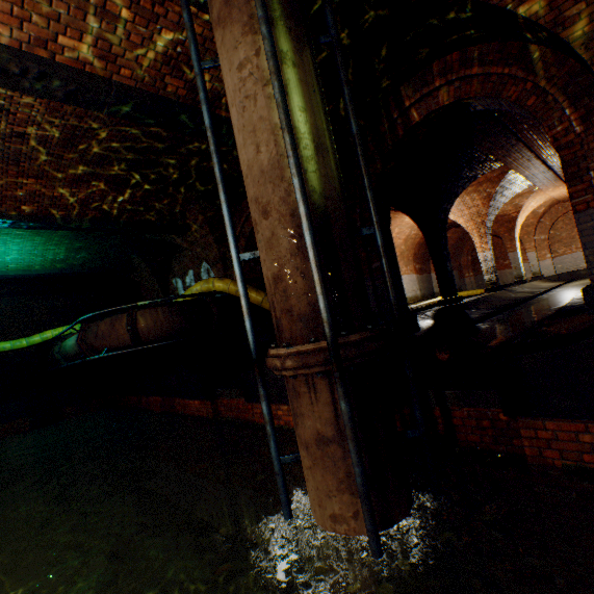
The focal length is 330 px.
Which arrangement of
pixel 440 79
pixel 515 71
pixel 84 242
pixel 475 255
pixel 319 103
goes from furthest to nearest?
pixel 475 255 → pixel 84 242 → pixel 440 79 → pixel 515 71 → pixel 319 103

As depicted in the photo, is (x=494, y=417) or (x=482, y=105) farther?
(x=482, y=105)

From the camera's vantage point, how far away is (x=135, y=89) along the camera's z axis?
15.6 feet

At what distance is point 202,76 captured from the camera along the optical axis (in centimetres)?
366

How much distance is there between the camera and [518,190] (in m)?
15.0

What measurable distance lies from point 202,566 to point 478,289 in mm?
22240

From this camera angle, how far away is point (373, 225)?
3.50 meters

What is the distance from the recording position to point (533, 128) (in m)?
8.99

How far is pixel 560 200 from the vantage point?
19.3 metres

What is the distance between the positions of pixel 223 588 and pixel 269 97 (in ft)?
31.0

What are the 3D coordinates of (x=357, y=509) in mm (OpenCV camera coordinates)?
(526, 1856, 2856)

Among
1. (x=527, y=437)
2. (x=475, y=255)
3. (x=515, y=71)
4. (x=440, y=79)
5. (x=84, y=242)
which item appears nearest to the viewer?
(x=527, y=437)

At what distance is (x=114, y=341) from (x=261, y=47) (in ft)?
24.6

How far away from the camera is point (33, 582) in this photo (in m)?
9.80

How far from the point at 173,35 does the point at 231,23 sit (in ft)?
5.10

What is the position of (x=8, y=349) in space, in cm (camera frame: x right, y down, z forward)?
(-1052, 191, 1214)

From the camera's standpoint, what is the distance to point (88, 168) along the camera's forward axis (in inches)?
276

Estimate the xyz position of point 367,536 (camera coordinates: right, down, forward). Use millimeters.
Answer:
(558, 1896, 2581)

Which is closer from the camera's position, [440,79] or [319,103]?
[319,103]

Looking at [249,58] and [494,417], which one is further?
[494,417]

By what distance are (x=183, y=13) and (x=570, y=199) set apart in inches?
221

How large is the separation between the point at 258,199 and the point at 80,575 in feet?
41.1

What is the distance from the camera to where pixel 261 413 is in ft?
22.8
